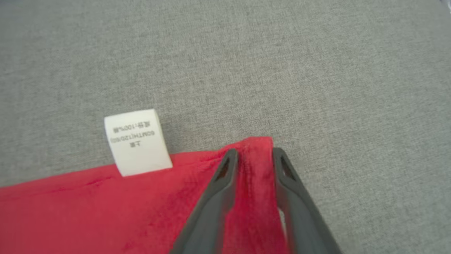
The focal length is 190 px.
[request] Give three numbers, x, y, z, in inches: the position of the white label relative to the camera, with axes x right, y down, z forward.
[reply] (-2.1, -0.2, 3.5)
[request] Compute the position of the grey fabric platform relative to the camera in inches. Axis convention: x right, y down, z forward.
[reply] (2.6, -1.8, 5.4)
